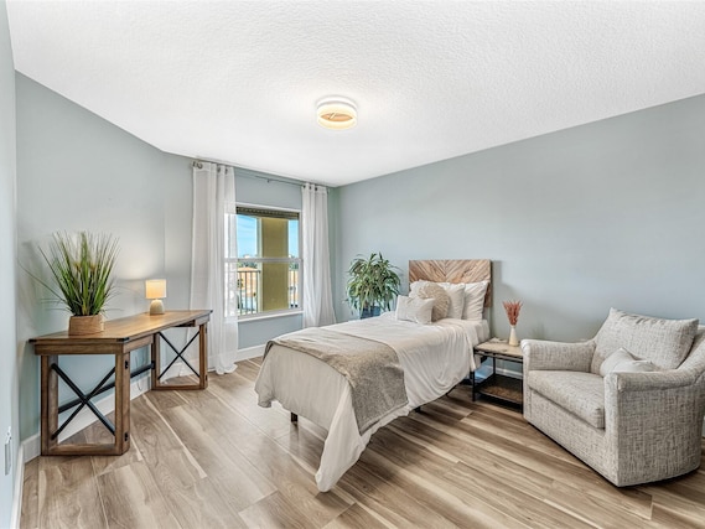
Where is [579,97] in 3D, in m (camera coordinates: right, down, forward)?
(1.71, -1.26, 2.39)

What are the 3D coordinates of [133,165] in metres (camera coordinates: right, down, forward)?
(-2.12, -0.96, 3.30)

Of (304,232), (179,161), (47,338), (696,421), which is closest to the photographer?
(696,421)

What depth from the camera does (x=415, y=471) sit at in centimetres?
203

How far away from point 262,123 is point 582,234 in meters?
3.05

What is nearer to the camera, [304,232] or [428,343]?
[428,343]

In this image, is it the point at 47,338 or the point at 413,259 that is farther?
the point at 413,259

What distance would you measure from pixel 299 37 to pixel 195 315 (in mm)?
2625

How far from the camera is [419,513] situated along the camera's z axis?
1690mm

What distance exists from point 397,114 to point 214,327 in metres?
3.12

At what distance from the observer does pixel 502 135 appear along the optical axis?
10.4 feet

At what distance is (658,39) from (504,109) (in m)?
0.98

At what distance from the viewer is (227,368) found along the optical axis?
3.97m

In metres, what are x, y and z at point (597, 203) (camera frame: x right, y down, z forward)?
(2.18, -0.54, 2.81)

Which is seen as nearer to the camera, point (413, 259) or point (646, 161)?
point (646, 161)

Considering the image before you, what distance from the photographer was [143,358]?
11.2 feet

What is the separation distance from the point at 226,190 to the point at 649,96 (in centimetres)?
421

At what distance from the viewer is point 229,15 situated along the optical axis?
166 centimetres

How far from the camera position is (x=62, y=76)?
7.45 feet

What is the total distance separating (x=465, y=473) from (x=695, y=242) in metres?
2.40

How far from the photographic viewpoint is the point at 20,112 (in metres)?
2.30

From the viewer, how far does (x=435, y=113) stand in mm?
2691

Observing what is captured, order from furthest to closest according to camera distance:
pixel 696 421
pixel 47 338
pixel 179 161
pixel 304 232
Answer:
1. pixel 304 232
2. pixel 179 161
3. pixel 47 338
4. pixel 696 421
